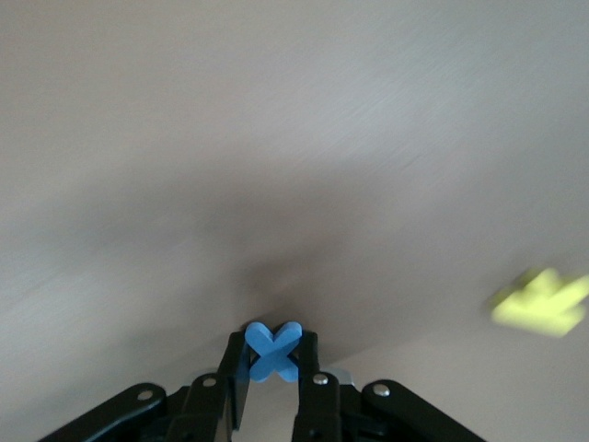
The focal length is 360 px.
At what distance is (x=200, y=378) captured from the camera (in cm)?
11.7

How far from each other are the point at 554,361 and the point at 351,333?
0.305 ft

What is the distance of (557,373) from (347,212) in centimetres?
12.1

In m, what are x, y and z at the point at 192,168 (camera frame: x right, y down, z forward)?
(-0.043, -0.023, 0.148)

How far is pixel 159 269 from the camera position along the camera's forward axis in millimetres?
154

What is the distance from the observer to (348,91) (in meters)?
0.143

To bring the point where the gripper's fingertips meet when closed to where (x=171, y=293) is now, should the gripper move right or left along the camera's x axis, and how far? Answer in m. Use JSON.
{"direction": "left", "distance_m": 0.044}

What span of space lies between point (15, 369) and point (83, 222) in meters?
0.077

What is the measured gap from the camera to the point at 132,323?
157 millimetres

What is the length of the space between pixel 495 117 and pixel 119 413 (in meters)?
0.169

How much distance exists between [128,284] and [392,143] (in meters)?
0.128

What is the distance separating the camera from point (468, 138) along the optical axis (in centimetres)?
14.5

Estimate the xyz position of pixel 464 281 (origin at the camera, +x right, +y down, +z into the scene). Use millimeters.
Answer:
(73, 25, 154)

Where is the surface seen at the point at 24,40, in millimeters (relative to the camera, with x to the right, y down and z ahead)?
(-109, -73, 141)

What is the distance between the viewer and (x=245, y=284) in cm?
15.5

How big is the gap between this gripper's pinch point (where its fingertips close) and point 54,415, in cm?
10.6

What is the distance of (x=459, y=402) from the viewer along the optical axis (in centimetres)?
16.2

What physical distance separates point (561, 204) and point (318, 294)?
10.9cm

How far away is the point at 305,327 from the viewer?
15.7 centimetres

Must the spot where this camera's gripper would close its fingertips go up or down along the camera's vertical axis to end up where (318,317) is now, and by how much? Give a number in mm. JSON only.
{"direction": "up", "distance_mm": 18}

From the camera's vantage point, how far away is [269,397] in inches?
6.37

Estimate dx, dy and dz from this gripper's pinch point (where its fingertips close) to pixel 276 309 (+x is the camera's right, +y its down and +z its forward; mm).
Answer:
(2, -21, -8)
